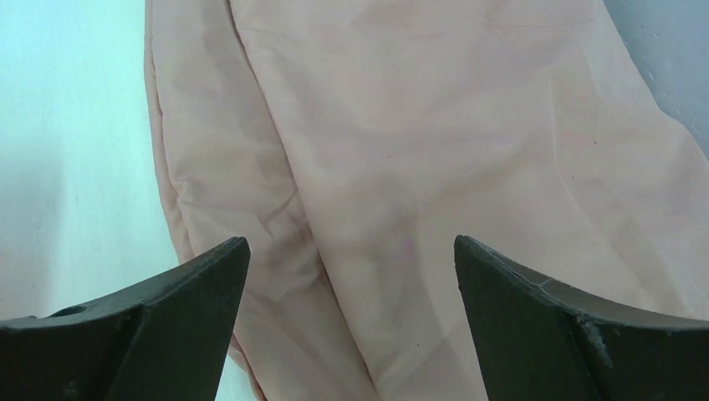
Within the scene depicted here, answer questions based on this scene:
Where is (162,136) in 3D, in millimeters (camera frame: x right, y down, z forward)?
(-109, -37, 206)

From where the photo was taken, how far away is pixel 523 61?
0.800ft

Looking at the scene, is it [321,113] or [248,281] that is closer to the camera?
[248,281]

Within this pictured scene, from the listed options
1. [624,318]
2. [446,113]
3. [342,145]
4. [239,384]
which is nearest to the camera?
[624,318]

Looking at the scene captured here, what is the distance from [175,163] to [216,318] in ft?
0.37

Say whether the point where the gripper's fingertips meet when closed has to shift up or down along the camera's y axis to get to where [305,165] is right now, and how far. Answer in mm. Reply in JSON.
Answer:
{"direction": "up", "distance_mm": 36}

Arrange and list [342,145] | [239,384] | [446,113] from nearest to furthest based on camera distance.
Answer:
[239,384], [342,145], [446,113]

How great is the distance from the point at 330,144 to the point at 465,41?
0.13 m

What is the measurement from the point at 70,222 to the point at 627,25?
0.41 m

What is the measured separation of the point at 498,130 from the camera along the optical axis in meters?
0.22

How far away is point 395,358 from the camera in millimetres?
171

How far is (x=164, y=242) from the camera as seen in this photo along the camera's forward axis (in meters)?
0.19

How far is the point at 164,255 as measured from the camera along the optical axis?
0.625 ft

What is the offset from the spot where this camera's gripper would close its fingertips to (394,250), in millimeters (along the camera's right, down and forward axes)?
(23, 8, 35)

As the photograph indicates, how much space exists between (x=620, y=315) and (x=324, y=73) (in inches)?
7.66

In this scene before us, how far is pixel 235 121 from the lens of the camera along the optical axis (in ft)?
0.68

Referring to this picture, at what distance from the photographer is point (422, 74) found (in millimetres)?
237

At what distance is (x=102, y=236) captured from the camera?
0.624 feet

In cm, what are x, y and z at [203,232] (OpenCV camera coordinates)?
(-7.6, 1.6, 18.4)

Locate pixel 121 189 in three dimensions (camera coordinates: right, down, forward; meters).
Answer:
(-0.129, -0.007, 0.201)

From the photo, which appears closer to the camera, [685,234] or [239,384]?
[239,384]

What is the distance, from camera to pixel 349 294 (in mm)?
177

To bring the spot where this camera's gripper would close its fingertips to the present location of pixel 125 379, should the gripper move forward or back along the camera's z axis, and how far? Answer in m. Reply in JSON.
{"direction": "back", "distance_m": 0.079}

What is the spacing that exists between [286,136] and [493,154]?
0.12 m

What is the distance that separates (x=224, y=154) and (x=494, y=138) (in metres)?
0.16

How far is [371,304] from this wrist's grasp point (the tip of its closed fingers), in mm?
45
